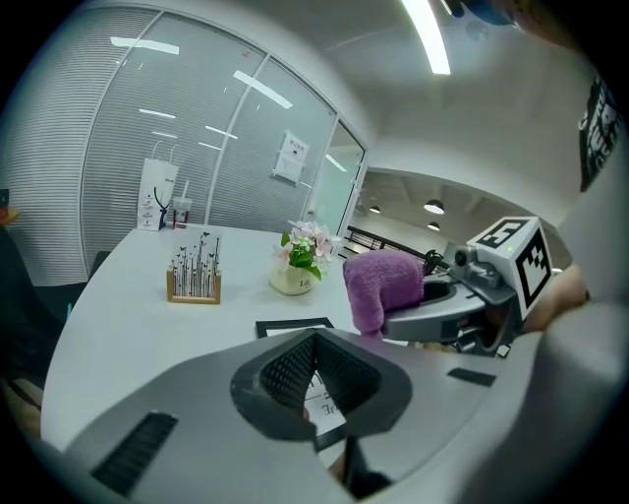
Give me the range from the camera to the cloth at x=380, y=285. Reply in plain English.
Answer:
The depth at the cloth at x=380, y=285 is 12cm.
How far is the cloth at x=380, y=285 located from the spot at x=421, y=333? Reply in plain English.
Answer:
The real-world distance between the cloth at x=380, y=285 and the spot at x=421, y=333 is approximately 6cm.
what is distance of the spot at x=421, y=333 to the camera
Reply in plain English.
Answer:
The distance between the lens and the spot at x=421, y=333 is 10cm.
